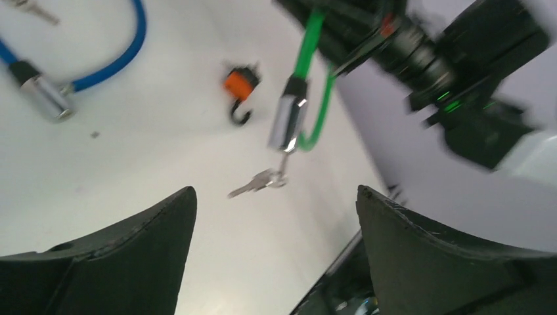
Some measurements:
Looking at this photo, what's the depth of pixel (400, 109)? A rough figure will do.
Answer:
about 67 cm
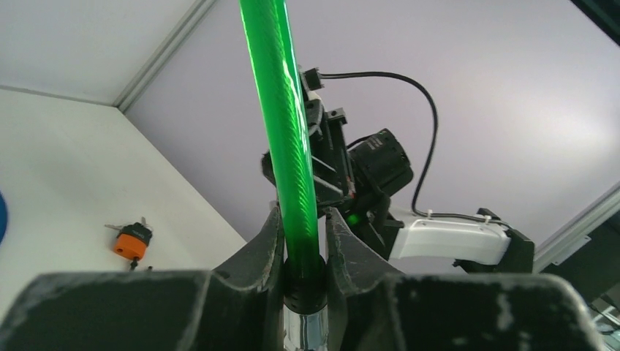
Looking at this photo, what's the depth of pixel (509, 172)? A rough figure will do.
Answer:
about 76 cm
